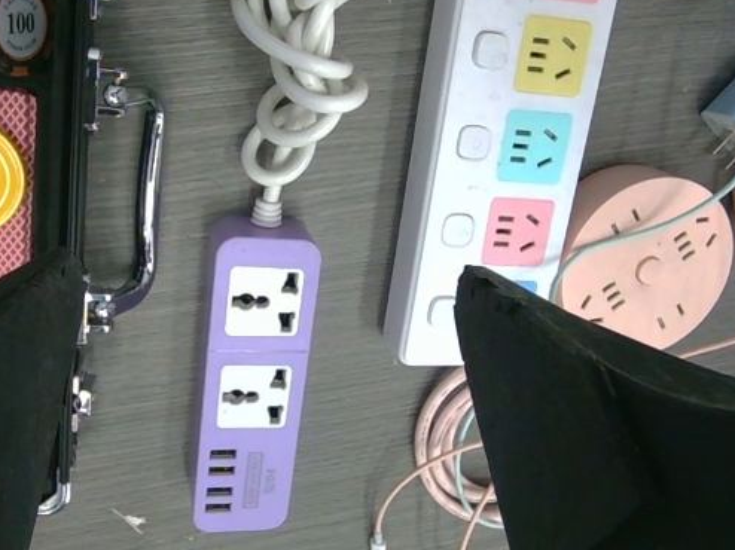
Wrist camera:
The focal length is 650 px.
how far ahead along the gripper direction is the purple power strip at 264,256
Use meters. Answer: approximately 0.084 m
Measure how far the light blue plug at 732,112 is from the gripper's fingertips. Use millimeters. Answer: approximately 299 mm
